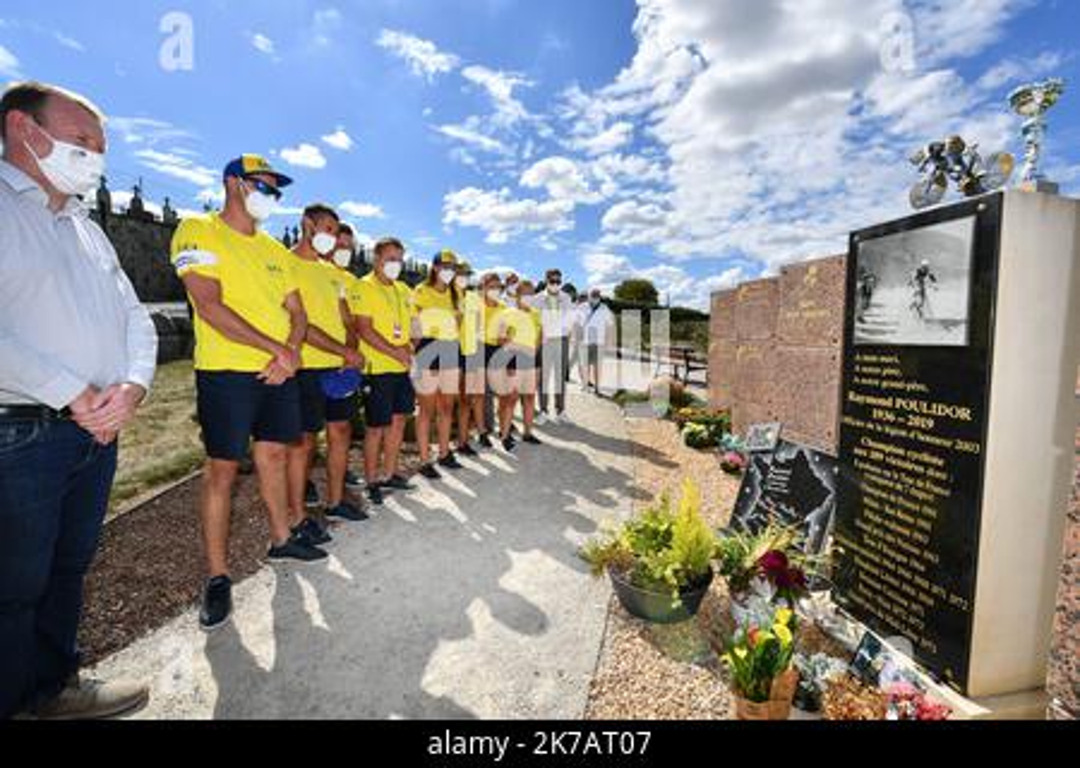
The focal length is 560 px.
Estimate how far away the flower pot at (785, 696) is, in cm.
247.1
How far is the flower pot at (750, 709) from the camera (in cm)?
245.5
